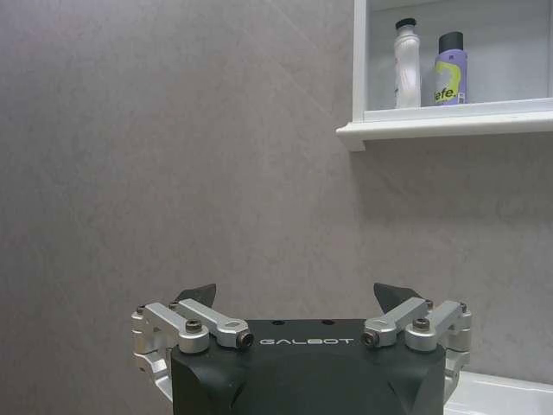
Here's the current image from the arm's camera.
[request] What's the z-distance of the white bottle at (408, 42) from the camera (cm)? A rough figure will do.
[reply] 51 cm, roughly.
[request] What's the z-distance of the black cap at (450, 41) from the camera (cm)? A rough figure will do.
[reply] 50 cm, roughly.
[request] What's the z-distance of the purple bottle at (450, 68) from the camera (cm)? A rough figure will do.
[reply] 50 cm, roughly.
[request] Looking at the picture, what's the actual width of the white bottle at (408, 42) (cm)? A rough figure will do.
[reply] Close to 3 cm.
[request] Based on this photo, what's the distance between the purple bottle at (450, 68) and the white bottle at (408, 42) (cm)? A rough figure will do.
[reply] I get 7 cm.
